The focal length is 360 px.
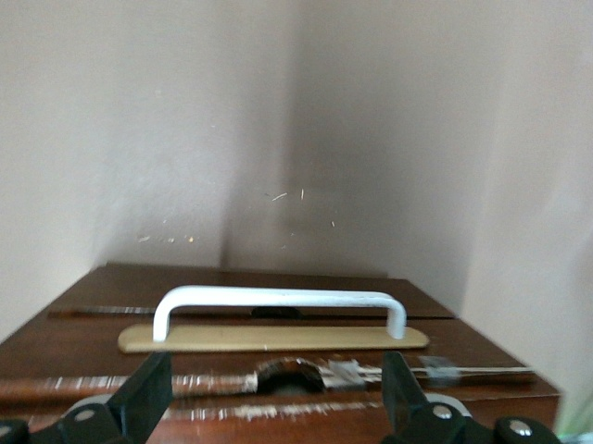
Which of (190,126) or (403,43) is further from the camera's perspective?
(403,43)

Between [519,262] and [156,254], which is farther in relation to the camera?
[519,262]

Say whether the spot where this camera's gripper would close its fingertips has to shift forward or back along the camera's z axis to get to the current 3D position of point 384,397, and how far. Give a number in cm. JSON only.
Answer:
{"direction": "back", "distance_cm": 1.8}

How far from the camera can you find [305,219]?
1.265 feet

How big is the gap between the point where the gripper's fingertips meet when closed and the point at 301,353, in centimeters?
6.0

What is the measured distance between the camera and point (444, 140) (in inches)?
15.71

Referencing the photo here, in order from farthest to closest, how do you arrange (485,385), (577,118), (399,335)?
(577,118), (399,335), (485,385)

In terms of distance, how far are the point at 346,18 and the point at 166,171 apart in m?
0.234

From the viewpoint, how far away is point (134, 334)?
0.704ft

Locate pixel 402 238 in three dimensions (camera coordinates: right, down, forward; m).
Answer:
(0.118, 0.014, 0.411)

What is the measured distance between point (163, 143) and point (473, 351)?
1.038ft

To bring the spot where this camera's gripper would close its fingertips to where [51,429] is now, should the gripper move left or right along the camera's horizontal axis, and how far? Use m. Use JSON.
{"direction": "left", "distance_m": 0.063}

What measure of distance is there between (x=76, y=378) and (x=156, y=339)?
0.142 ft

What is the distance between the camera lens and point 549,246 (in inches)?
17.77

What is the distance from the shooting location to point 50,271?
1.137 ft

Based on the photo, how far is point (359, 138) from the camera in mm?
380

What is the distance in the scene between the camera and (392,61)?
0.372 meters

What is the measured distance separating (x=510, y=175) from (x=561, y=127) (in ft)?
0.277

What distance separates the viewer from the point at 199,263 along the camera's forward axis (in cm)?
37.2

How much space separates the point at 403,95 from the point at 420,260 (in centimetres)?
18.6

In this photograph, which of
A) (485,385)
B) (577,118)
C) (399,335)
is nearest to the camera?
(485,385)

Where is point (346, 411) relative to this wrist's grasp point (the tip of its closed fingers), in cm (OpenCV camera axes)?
(3.6, 3.7, 2.8)

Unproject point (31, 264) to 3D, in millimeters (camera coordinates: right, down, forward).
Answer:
(-258, 37, 342)

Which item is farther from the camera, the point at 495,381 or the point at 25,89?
the point at 25,89

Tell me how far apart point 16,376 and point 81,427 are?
110 mm

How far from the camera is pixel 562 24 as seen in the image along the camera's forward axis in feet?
1.310

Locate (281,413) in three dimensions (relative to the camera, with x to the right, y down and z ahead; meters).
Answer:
(-0.009, 0.097, 0.185)
